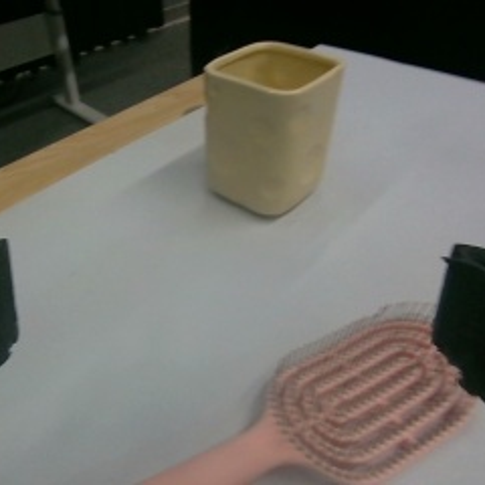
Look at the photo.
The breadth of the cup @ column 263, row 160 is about 9.6 cm.
